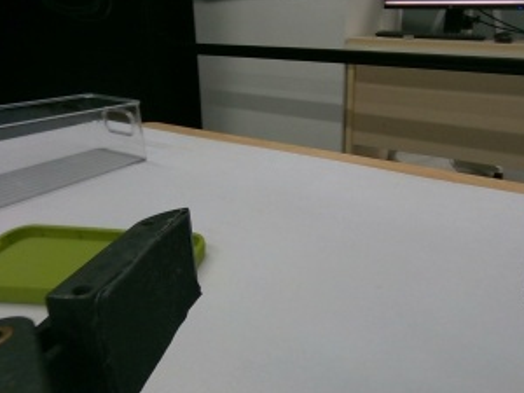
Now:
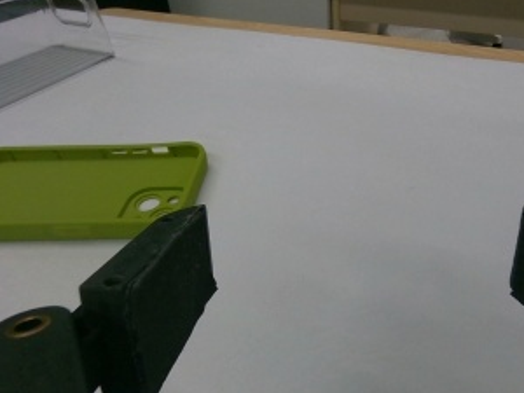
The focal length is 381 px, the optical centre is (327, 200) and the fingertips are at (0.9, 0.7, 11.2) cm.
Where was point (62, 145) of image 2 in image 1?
[84, 227]
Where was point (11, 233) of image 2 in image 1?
[24, 296]
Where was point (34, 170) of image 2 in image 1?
[57, 245]
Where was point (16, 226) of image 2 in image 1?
[31, 290]
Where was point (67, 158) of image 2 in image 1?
[86, 238]
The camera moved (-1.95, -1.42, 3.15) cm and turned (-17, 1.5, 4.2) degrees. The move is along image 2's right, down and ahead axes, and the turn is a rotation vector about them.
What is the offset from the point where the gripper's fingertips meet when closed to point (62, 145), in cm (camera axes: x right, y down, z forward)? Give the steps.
In image 1: (84, 227)
Lens distortion: small, but the point shifts too little to triangulate reliably
Estimated depth ≈ 25.5 cm
Right of the camera ≈ -18.0 cm
Down from the camera ≈ -3.7 cm
Offset = (right, down, depth) - fingertips = (-18.0, -3.7, 25.5) - (0.9, 0.7, 11.2) = (-18.9, -4.4, 14.3) cm
Between the fingers? no
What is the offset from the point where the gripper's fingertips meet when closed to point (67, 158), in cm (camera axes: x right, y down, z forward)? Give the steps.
In image 1: (86, 238)
Lens distortion: small, but the point shifts too little to triangulate reliably
Estimated depth ≈ 25.5 cm
Right of the camera ≈ -17.6 cm
Down from the camera ≈ -2.9 cm
Offset = (right, down, depth) - fingertips = (-17.6, -2.9, 25.5) - (0.9, 0.7, 11.2) = (-18.5, -3.6, 14.3) cm
Between the fingers? no
